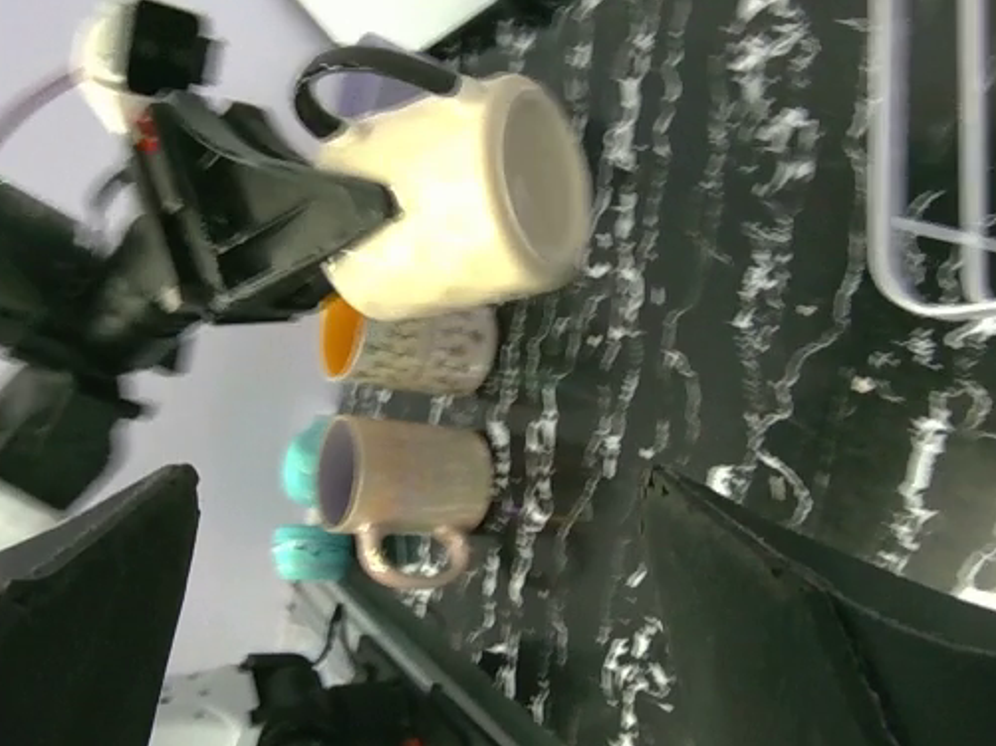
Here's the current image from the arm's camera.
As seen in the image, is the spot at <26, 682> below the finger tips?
yes
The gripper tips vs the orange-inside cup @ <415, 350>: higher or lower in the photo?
lower
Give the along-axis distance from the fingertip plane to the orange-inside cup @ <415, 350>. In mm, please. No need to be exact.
312 mm
